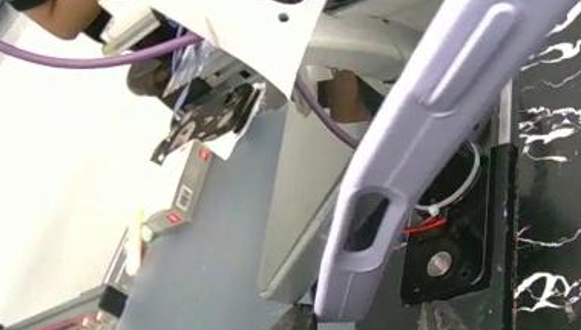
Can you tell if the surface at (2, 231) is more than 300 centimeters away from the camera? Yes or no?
No

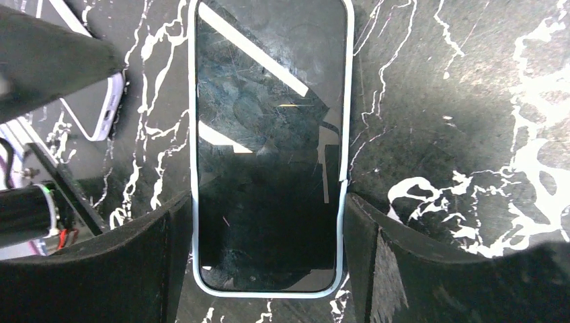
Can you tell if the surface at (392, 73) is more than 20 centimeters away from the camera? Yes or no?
No

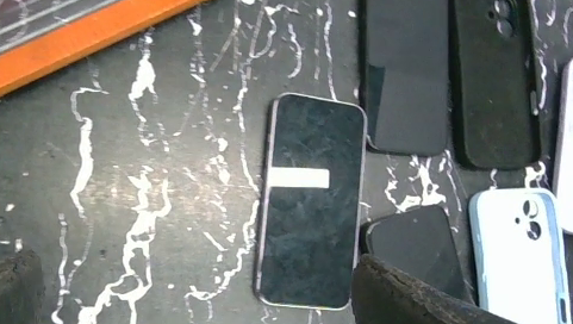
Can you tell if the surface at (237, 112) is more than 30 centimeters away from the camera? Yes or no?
Yes

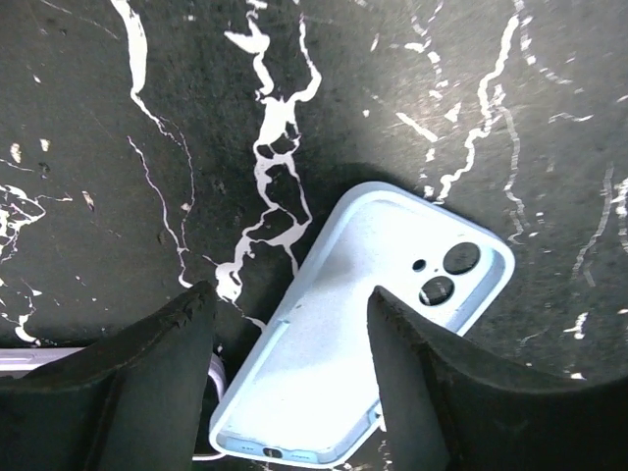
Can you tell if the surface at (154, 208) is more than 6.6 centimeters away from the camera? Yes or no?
Yes

